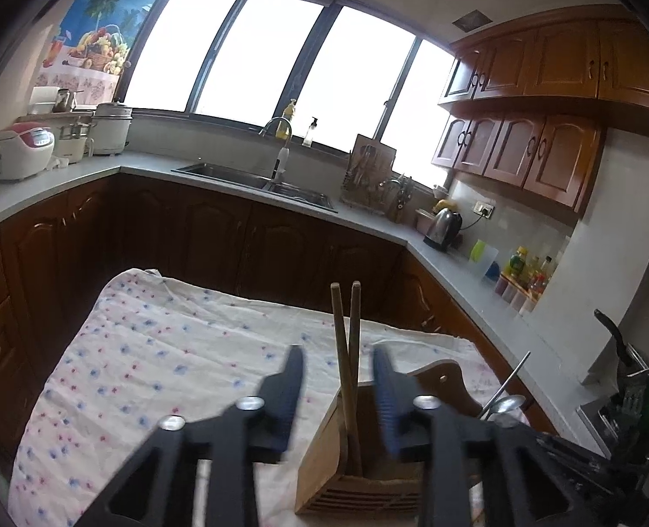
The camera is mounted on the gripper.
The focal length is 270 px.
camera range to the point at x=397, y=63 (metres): 1.481
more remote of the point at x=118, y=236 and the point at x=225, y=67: point at x=225, y=67
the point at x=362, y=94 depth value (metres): 1.575
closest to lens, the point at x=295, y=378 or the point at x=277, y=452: point at x=277, y=452
